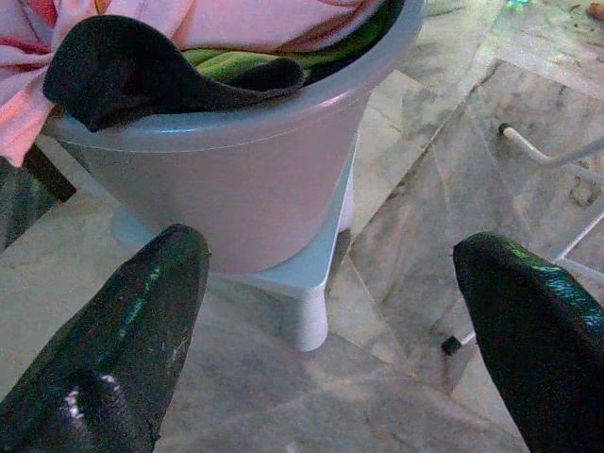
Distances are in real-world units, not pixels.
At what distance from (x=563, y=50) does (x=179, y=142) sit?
4.185 feet

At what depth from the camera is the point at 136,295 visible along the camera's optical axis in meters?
0.066

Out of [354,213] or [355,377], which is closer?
[355,377]

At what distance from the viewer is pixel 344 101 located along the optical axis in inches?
7.39

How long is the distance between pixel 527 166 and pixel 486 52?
1.257 ft

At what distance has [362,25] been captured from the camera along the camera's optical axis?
23.6 cm

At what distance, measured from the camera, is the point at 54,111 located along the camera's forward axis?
0.555ft

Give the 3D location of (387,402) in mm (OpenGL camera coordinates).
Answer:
(141, -304, -641)

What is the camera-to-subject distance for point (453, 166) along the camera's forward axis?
0.867 m

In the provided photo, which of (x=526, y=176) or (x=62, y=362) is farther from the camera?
(x=526, y=176)

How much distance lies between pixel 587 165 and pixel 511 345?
3.374 feet

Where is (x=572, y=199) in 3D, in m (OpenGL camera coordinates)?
(0.600, 0.055, -0.840)

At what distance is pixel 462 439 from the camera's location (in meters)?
0.622

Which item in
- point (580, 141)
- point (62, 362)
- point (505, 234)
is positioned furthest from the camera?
point (580, 141)

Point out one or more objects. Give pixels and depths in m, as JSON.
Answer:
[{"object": "light blue stool", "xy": [302, 282], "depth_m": 0.447}, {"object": "basket", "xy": [244, 179], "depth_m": 0.240}]

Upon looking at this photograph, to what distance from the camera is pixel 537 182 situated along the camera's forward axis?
857mm

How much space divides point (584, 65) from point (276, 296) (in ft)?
3.473

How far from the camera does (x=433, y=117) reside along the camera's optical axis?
0.929 meters
